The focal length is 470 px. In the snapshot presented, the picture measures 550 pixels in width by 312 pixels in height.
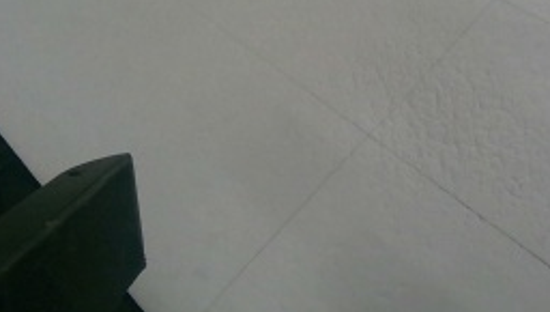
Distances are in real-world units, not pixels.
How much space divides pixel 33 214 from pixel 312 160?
0.430 feet

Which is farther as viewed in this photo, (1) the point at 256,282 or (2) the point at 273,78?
(2) the point at 273,78

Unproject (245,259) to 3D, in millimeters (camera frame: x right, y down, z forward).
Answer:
(-11, 39, 182)

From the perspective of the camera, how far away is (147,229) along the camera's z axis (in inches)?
7.80

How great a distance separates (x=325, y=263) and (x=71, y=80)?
15.9 cm

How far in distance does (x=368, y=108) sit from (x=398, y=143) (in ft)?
0.068

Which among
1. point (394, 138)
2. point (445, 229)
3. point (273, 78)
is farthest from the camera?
point (273, 78)

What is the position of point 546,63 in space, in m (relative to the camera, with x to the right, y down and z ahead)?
(0.115, -0.039, 0.185)

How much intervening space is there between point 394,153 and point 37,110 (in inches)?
6.83

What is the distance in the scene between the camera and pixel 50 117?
0.776 feet

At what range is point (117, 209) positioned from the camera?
0.286ft

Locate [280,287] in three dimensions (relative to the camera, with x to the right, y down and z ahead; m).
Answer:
(0.002, 0.048, 0.175)

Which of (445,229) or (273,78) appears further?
(273,78)

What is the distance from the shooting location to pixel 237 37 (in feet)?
0.756

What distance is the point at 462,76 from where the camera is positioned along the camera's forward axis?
19.2cm

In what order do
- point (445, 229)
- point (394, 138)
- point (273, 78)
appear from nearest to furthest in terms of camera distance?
1. point (445, 229)
2. point (394, 138)
3. point (273, 78)

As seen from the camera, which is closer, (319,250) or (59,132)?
(319,250)

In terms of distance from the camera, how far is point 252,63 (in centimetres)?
22.2

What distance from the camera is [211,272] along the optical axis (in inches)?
7.23

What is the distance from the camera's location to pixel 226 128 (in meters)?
0.210

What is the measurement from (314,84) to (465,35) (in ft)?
0.234

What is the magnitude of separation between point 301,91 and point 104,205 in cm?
13.7

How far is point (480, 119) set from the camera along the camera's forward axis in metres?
0.182
